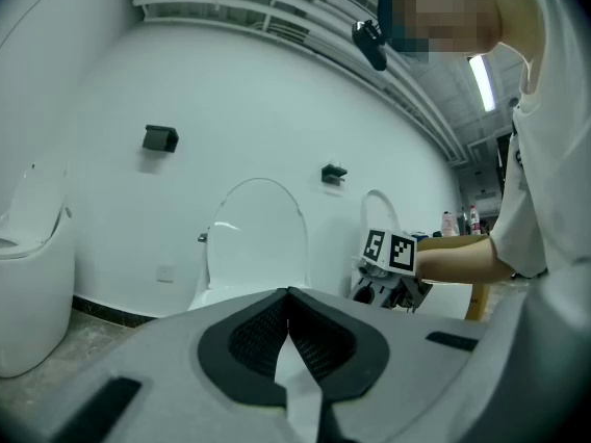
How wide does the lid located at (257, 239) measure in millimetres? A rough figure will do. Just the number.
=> 352
